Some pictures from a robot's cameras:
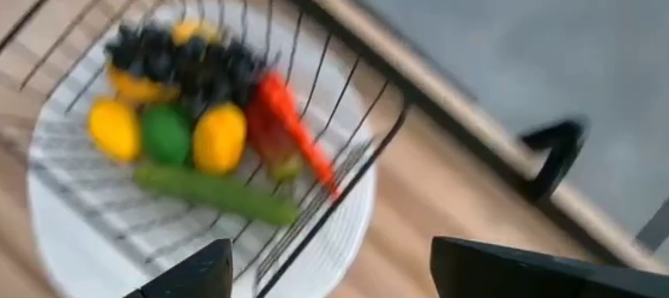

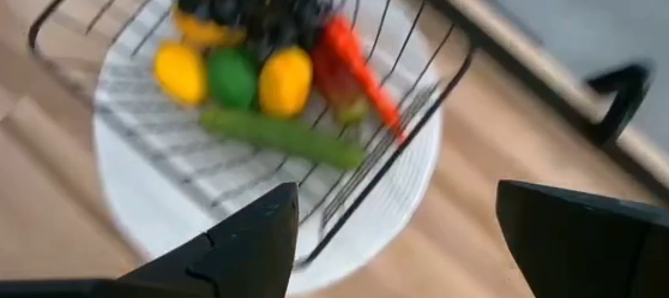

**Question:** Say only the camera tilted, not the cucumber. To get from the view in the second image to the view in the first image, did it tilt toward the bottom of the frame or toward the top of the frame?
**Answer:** toward the top of the frame

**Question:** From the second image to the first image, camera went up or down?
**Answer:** up

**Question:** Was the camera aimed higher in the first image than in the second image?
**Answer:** yes

